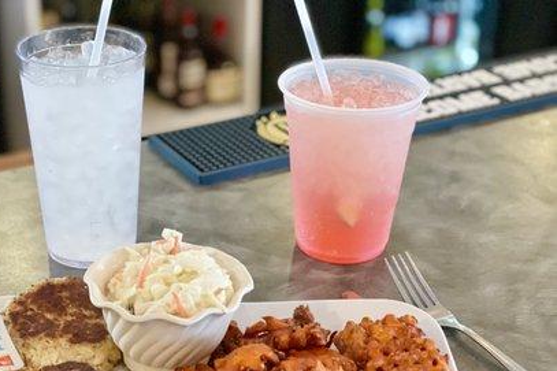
Depth to the pink beverage cup at (x=349, y=160), please. -> 91.2 centimetres
If I'm looking through this camera, how far away is the point at (x=121, y=122)? -> 90.9 centimetres
In this picture, how far from the camera is the clear plastic cup at (x=85, y=137)? -> 90.5 centimetres
From the viewpoint of this shot, is the white scalloped bowl under 40 centimetres away? Return a boolean. -> False
How far back from the lens is the point at (x=174, y=269)? -> 82.1 centimetres
